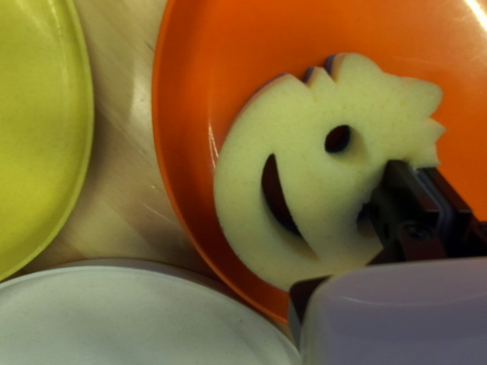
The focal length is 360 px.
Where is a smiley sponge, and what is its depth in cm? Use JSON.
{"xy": [321, 129], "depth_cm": 14.8}
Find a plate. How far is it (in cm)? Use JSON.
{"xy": [14, 67], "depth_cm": 16.9}
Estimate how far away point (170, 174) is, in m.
0.168
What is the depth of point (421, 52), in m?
0.169
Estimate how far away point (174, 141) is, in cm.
16.9
